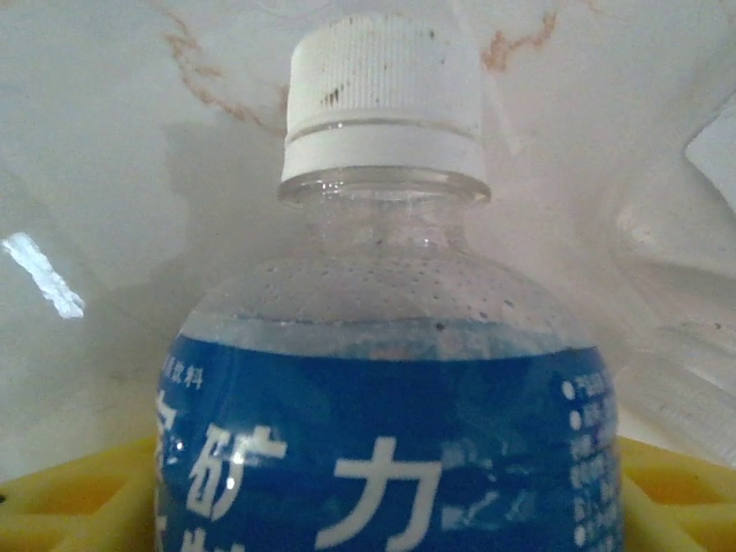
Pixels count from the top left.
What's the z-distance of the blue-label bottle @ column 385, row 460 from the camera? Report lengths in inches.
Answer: 1.9
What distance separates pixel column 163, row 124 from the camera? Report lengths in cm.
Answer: 7.8
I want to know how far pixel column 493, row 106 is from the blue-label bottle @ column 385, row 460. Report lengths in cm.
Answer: 7.3
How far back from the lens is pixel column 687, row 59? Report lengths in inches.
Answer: 3.9
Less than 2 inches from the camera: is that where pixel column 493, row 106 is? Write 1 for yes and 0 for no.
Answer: 0
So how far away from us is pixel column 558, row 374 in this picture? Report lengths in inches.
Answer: 2.2
